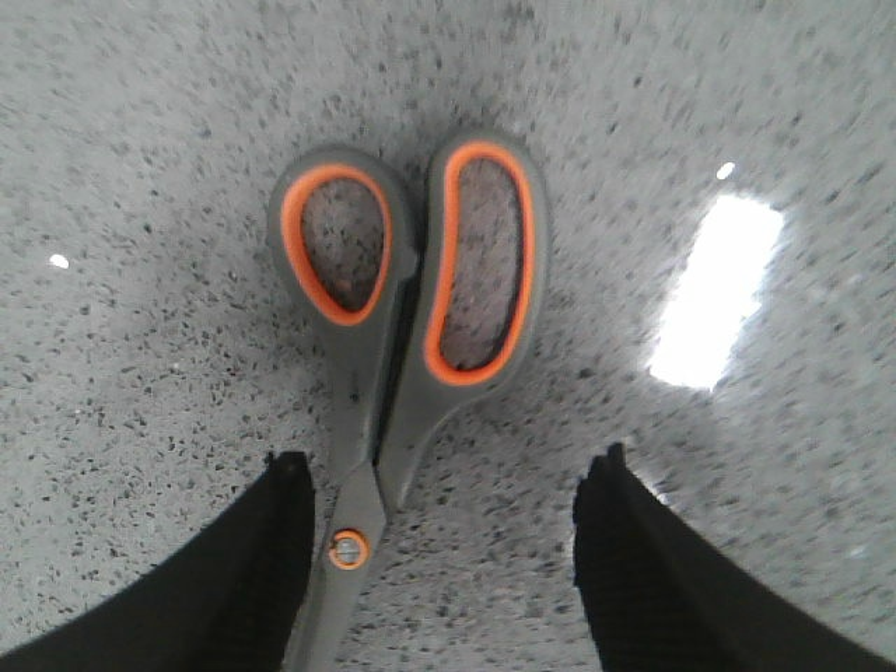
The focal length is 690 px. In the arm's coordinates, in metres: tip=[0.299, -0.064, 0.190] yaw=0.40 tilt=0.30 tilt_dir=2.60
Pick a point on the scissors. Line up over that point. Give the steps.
Scissors: at (420, 294)
Going straight down, the gripper lands at: (486, 404)
Error right in the image ~ -0.019 m
Error up in the image ~ 0.027 m
Image right, in the arm's axes = (cos(yaw), sin(yaw)) = (cos(0.40), sin(0.40)) = (0.921, 0.389)
Image up, in the arm's axes = (-sin(yaw), cos(yaw)) = (-0.389, 0.921)
Move = error right * image right + error up * image up = -0.019 * (0.921, 0.389) + 0.027 * (-0.389, 0.921) = (-0.028, 0.017) m
New position = tip + move = (0.299, -0.064) + (-0.028, 0.017) = (0.271, -0.047) m
Length of the move = sqrt((-0.028)**2 + 0.017**2) = 0.033 m
Lined up to begin with (within 0.02 m)? 0.033 >= 0.02, so no
